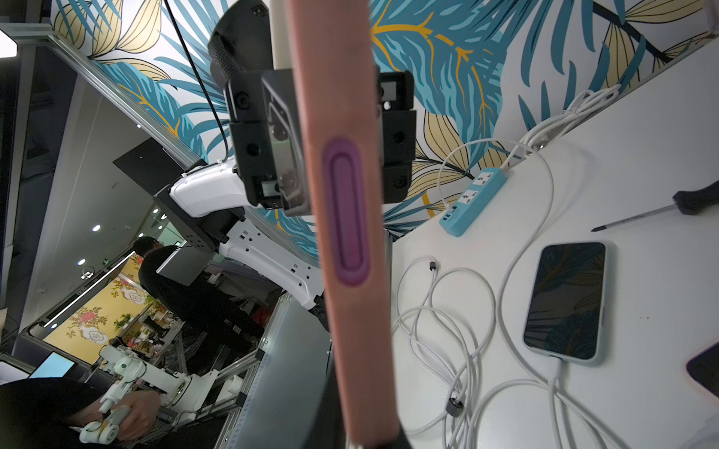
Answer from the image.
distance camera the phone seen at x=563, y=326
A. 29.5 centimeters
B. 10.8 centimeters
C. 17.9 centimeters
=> A. 29.5 centimeters
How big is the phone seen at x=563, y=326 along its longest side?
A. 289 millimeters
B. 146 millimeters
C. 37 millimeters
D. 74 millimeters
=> B. 146 millimeters
